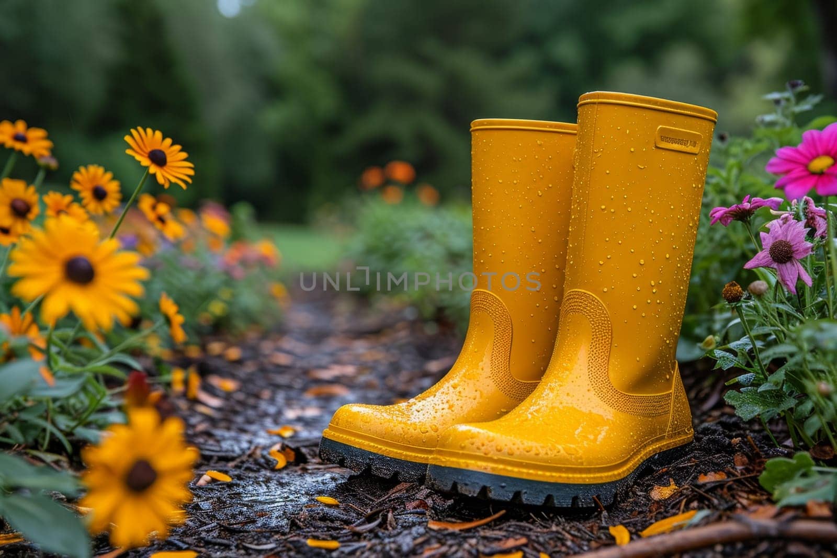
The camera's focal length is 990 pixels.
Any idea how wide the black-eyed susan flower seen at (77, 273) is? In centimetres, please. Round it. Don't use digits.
nine centimetres

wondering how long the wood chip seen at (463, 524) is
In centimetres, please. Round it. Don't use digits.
six centimetres

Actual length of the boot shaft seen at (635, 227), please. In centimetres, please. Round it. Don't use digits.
twenty-four centimetres

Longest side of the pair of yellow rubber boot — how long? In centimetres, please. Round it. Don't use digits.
thirty-six centimetres

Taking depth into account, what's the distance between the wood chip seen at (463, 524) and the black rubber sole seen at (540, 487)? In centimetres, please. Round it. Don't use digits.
six centimetres

